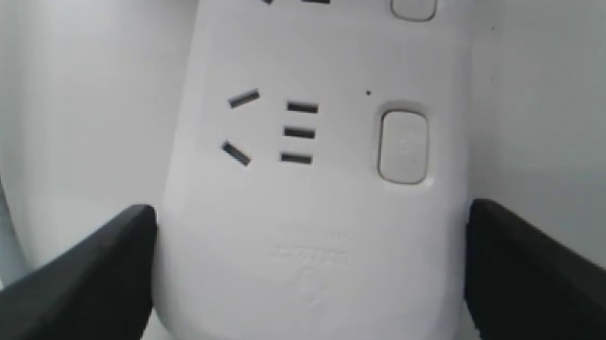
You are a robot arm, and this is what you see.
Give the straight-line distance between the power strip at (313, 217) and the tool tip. approximately 1.1 cm
